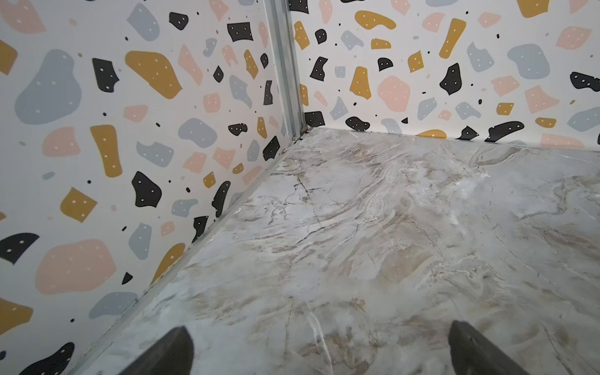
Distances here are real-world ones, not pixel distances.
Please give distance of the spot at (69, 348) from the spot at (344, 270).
About 28.2 centimeters.
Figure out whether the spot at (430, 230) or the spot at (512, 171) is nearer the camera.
The spot at (430, 230).
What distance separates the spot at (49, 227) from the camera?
About 25.2 centimeters.
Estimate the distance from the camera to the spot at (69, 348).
About 27.4 centimeters.
